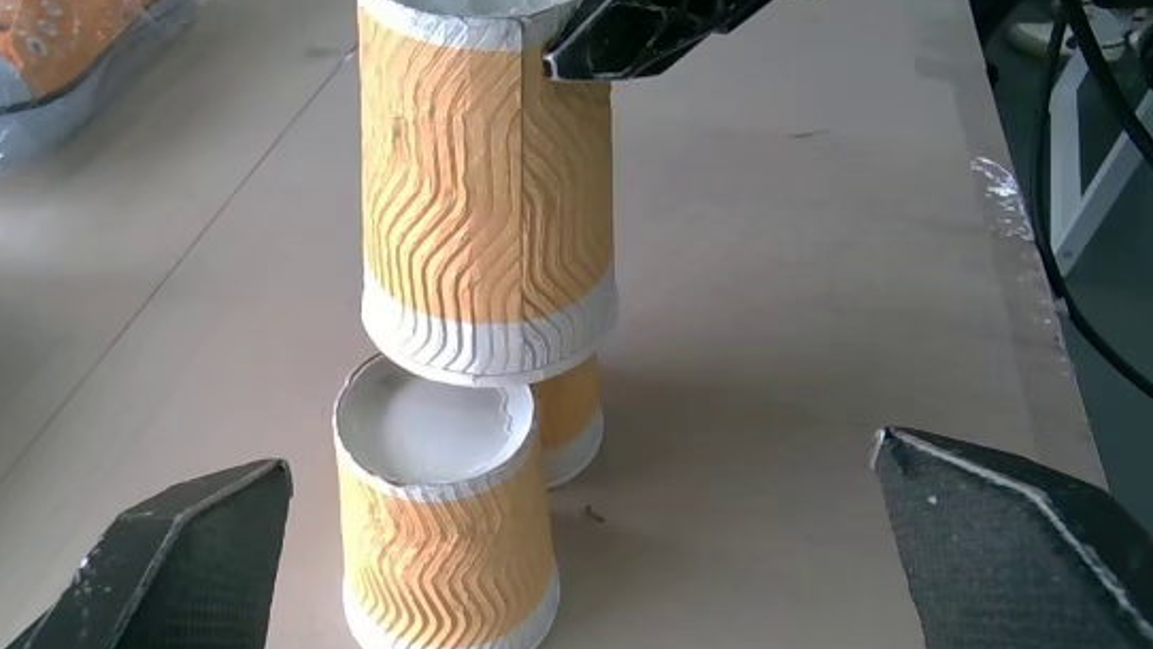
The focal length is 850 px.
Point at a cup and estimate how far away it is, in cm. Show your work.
Pixel: (447, 539)
Edges: (344, 524), (548, 513)
Span in the image = √((548 − 344)² + (524 − 513)²) = 204 px
Real span ≈ 5.4 cm
Distance from the camera = focal length × real span ÷ span in the image = 850 × 5.4 ÷ 204 = 22.5 cm
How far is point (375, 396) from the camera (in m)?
0.213
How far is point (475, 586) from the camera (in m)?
0.220
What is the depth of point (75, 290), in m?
0.361
